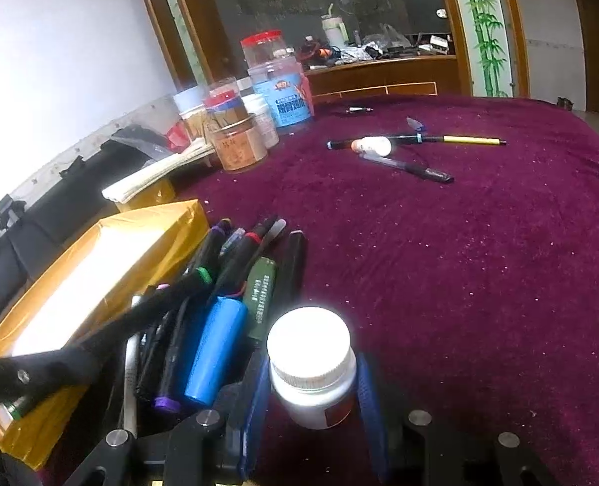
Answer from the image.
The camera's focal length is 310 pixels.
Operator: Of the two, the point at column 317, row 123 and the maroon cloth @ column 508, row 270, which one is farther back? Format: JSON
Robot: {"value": "point at column 317, row 123"}
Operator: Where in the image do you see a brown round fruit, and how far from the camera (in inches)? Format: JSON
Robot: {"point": null, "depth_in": null}
